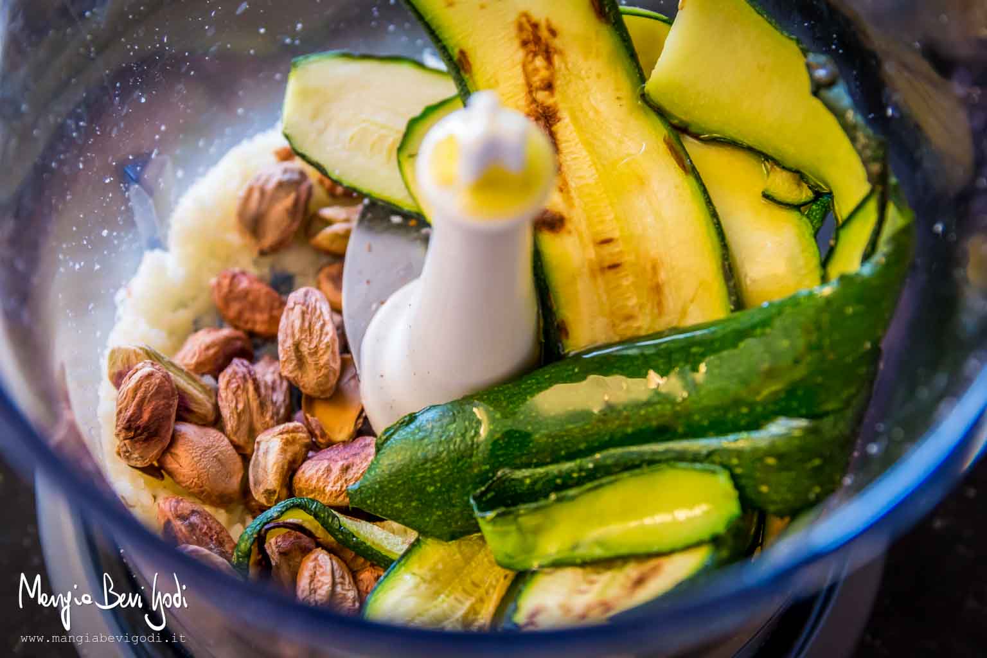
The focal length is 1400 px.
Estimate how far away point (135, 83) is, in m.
0.238
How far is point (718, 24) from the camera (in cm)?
21.4
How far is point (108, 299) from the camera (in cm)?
24.0
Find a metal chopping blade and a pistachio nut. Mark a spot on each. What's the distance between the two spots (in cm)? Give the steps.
Metal chopping blade: pixel (378, 265), depth ≈ 25.2 cm
Pistachio nut: pixel (180, 378), depth ≈ 23.6 cm
Difference across the image ≈ 3.7 cm
Depth difference = 25.2 − 23.6 = 1.6 cm
Straight-line distance = √(difference across the image² + depth difference²) = √(3.7² + 1.6²) = 4.0 cm
